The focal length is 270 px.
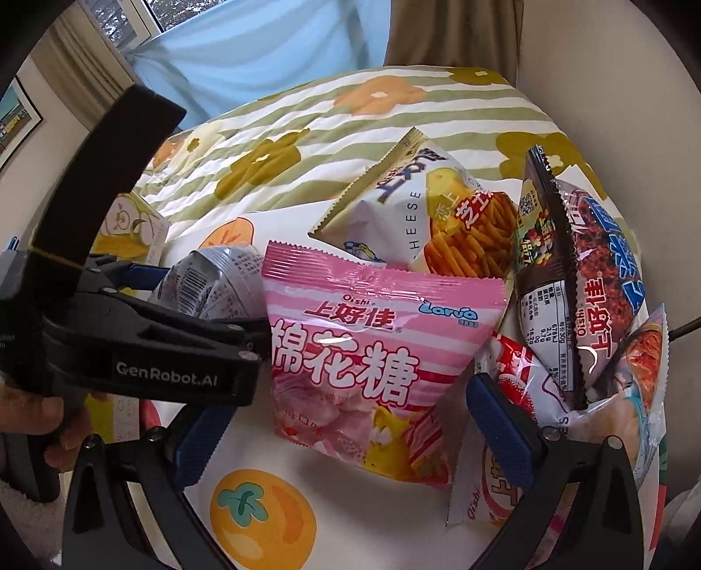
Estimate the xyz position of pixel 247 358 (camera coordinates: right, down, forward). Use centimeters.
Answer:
(-3.2, 1.8, 7.9)

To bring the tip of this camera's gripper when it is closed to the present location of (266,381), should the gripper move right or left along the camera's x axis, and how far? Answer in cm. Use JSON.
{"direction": "left", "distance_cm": 5.7}

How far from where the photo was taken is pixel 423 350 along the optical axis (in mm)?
91

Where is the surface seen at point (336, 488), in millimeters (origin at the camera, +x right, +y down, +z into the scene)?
(-8, 111, 131)

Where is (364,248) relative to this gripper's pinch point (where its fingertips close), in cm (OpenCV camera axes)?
(0.6, -6.3, 0.6)

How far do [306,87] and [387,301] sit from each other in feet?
3.199

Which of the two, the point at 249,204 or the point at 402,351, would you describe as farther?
the point at 249,204

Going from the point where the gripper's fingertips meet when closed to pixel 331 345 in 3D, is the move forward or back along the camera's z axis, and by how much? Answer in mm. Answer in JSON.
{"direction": "back", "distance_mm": 30}

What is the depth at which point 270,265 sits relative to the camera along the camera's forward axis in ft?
0.408

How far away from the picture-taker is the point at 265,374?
0.550ft

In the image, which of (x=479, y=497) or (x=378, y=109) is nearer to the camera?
(x=479, y=497)

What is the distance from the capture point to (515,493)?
0.069 meters

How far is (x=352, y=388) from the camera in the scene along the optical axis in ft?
0.308

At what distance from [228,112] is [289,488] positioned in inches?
44.86

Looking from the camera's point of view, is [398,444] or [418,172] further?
[418,172]

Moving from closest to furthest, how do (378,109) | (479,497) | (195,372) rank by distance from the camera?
(195,372), (479,497), (378,109)

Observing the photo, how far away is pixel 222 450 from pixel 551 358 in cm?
20.1

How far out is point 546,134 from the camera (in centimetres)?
40.7

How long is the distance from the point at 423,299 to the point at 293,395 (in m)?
0.064

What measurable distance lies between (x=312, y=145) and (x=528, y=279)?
0.607 meters

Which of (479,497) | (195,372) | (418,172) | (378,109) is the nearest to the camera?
(195,372)

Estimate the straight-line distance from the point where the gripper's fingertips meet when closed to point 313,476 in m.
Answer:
0.074

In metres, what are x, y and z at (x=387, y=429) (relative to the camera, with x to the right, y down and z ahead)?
(0.014, 0.048, 0.091)

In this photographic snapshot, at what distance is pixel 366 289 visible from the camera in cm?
10.9

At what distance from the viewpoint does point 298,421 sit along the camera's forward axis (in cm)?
10.5

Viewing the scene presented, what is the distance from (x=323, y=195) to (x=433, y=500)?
47.6cm

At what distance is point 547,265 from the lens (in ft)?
0.291
